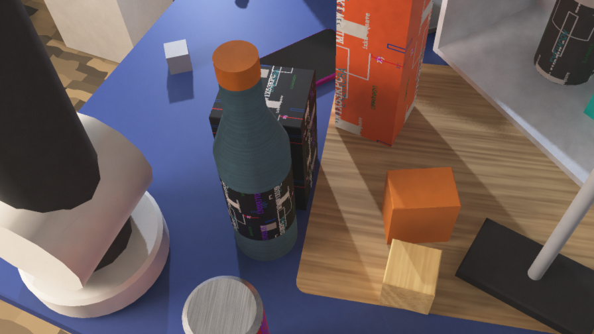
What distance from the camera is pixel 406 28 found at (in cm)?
47.7

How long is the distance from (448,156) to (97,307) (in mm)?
372

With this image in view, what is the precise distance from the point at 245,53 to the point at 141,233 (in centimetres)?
22.9

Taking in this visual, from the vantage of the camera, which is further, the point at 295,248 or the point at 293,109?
the point at 295,248

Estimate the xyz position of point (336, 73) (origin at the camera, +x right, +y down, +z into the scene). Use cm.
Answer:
(3.9, -9.2, 56.2)

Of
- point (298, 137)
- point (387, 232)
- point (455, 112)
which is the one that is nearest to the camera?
point (298, 137)

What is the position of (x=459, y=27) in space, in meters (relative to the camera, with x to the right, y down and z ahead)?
(0.192, -0.165, 0.673)

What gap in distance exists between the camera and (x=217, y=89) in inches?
26.38

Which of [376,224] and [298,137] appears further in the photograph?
[376,224]

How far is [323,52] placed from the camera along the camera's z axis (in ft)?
2.25

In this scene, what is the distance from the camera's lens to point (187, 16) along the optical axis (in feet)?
2.46

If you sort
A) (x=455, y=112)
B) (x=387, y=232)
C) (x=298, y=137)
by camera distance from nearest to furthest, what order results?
(x=298, y=137) < (x=387, y=232) < (x=455, y=112)

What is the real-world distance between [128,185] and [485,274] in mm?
316

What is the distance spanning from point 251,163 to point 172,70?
1.018 ft

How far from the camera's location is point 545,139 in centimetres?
59.5

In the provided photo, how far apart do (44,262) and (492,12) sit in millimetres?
559

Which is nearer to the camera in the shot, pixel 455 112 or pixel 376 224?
pixel 376 224

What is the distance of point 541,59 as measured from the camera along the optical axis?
633 millimetres

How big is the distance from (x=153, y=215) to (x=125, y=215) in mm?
54

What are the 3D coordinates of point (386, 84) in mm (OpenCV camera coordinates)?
(85, -78, 538)

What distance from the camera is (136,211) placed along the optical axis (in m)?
0.53

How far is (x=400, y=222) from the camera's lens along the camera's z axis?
0.51 metres

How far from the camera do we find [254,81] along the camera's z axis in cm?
37.2
